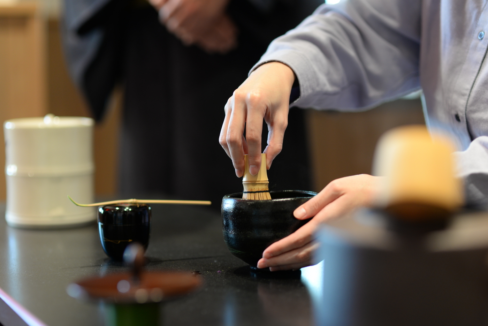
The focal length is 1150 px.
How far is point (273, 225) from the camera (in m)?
1.342
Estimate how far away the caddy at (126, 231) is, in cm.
146.5
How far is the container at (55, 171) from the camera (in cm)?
185.5
